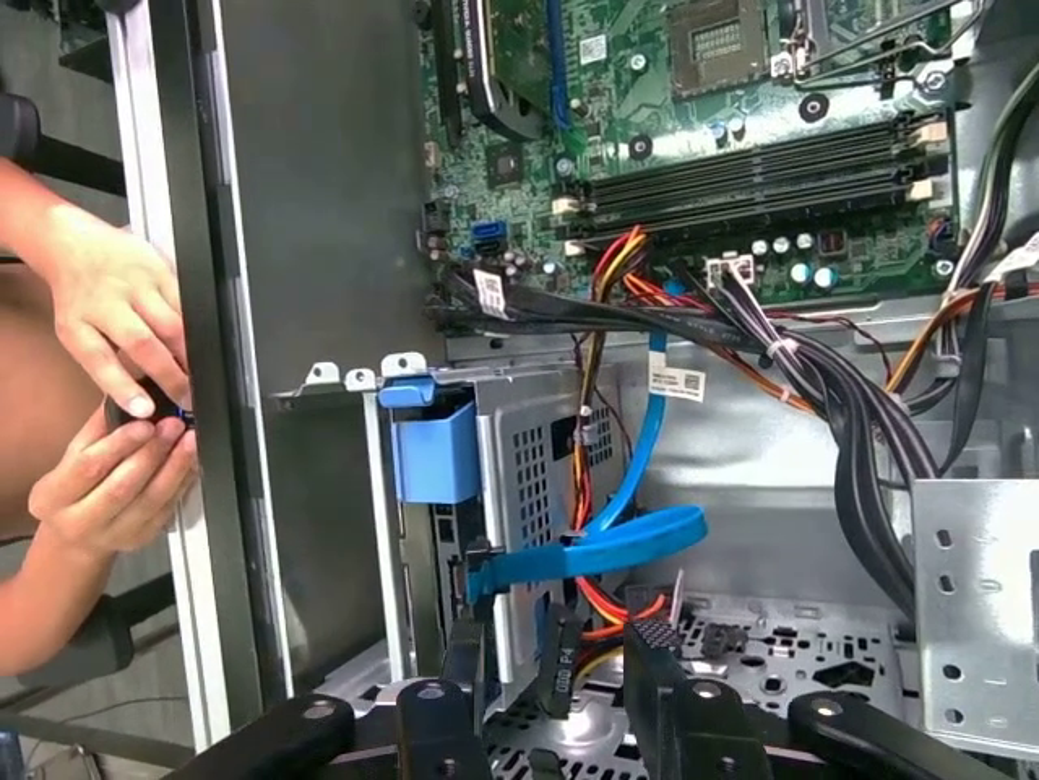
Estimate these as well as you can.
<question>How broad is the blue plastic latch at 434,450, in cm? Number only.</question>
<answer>2.7</answer>
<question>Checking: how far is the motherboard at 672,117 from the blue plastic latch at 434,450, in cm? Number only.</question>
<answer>19.9</answer>
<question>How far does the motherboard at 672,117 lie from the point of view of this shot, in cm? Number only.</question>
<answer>29.6</answer>
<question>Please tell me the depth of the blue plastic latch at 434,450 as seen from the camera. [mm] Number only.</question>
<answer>202</answer>
